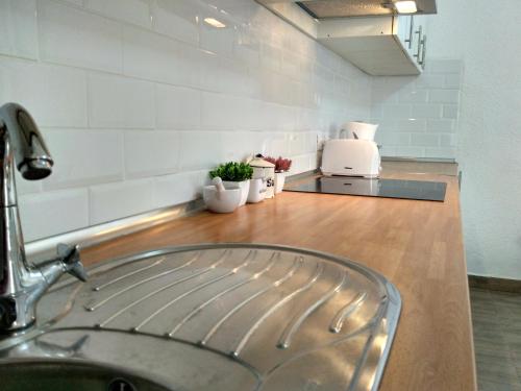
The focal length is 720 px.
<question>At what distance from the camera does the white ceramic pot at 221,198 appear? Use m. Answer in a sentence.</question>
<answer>The range from the camera to the white ceramic pot at 221,198 is 2.06 meters.</answer>
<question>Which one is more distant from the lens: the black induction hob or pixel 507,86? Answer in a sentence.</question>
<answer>Between the black induction hob and pixel 507,86, the more distant from the lens is pixel 507,86.</answer>
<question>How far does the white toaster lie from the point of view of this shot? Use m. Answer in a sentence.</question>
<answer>The depth of the white toaster is 3.03 meters.</answer>
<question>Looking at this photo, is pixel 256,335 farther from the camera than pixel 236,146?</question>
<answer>no</answer>
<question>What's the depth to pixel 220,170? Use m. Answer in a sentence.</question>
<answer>The z-distance from the camera to pixel 220,170 is 2.12 meters.</answer>
